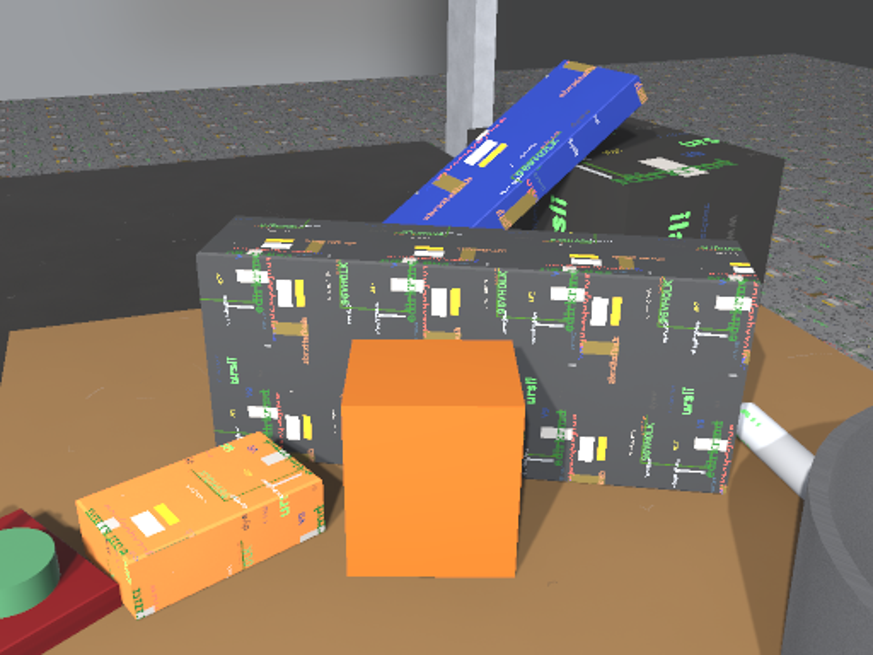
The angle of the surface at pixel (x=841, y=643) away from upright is 2°.
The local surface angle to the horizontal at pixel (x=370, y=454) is 90°.
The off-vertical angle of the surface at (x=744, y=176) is 1°.
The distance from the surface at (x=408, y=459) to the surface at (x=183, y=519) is 2.8 inches.
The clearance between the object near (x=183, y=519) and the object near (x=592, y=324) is 0.5 inches.
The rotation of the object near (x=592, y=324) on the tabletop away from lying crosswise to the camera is 7°.
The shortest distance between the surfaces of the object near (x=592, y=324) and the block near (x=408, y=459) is 0.4 inches.
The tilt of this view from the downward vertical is 65°.
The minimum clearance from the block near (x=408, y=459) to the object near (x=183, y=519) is 0.4 inches.
